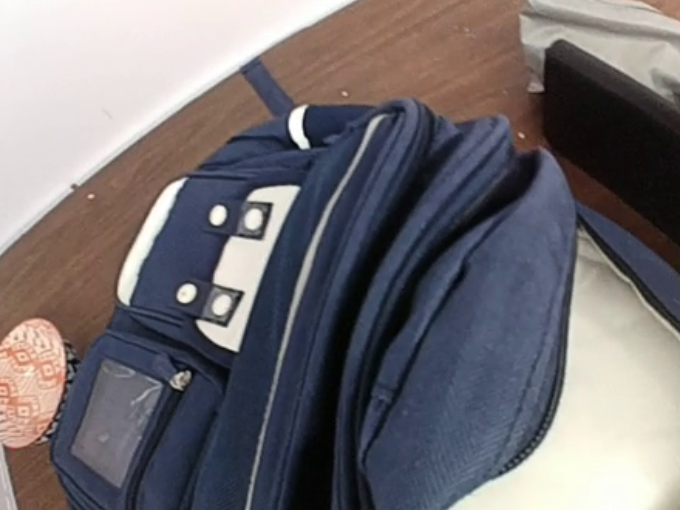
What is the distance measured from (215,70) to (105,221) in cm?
21.7

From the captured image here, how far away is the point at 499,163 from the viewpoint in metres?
0.13

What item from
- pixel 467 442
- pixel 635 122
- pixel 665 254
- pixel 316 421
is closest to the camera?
pixel 467 442

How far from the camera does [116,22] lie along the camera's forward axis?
0.49 meters

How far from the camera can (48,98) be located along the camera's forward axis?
1.665 feet

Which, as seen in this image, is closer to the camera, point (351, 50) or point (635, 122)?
point (635, 122)

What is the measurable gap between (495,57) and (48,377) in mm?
532

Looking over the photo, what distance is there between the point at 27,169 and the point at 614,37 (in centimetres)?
62.6

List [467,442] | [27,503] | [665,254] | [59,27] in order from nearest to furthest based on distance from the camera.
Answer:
[467,442] < [665,254] < [27,503] < [59,27]

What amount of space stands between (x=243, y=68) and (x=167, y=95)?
97mm

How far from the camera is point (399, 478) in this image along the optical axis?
87 millimetres

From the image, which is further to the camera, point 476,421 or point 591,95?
point 591,95

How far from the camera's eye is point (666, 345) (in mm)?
170

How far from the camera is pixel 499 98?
0.44m

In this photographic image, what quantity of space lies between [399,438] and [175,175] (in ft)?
1.58

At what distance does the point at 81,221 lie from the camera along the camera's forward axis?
543mm

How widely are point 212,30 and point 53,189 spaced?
0.912 ft

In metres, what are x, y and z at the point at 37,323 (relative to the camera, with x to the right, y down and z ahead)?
(-0.279, 0.061, 0.424)

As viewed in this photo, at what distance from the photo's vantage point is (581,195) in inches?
14.68

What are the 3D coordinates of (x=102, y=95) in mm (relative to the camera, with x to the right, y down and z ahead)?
(-275, -183, 541)

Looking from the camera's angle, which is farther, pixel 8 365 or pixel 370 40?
pixel 370 40

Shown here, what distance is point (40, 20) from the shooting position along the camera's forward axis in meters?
0.44

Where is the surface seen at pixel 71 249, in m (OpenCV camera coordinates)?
(-0.297, -0.007, 0.526)
